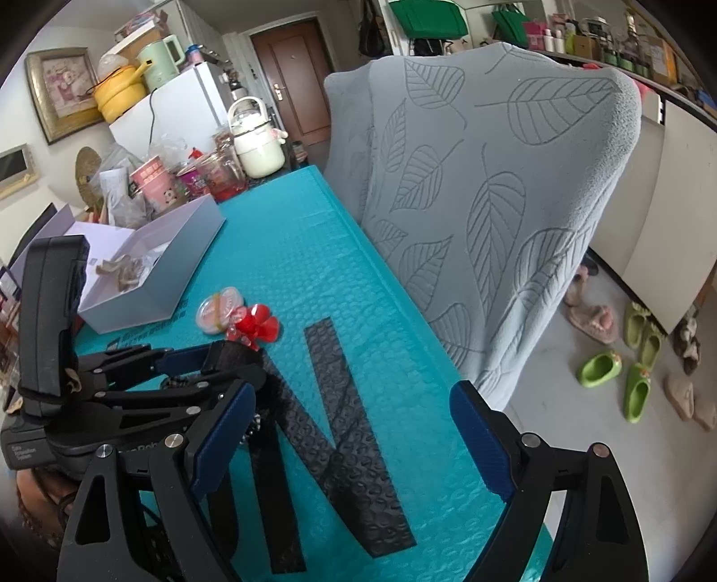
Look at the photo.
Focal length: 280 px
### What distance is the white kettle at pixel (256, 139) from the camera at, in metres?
That's 0.484 metres.

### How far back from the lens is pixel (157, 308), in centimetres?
Maybe 27.3 centimetres.

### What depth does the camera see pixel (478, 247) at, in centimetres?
That's 29.1 centimetres.

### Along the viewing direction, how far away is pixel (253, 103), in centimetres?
46.0 centimetres from the camera.

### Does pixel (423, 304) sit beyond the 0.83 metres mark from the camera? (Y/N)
N

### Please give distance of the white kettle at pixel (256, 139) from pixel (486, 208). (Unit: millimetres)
About 481 millimetres apart.

